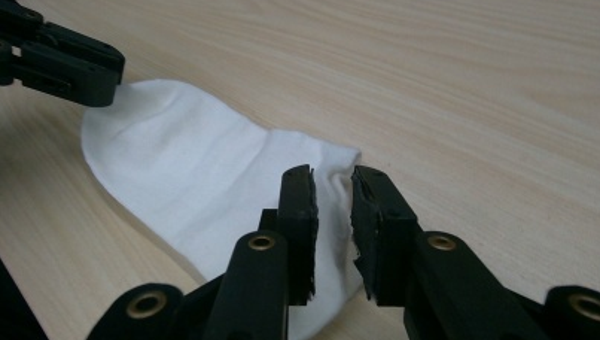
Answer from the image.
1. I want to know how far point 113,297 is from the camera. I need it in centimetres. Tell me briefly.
15.2 cm or so.
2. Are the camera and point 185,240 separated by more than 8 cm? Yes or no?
Yes.
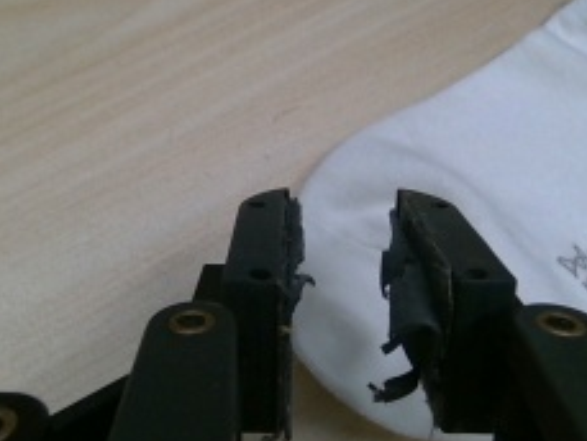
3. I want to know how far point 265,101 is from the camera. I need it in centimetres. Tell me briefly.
15.3 cm or so.
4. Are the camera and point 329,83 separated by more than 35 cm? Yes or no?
No.
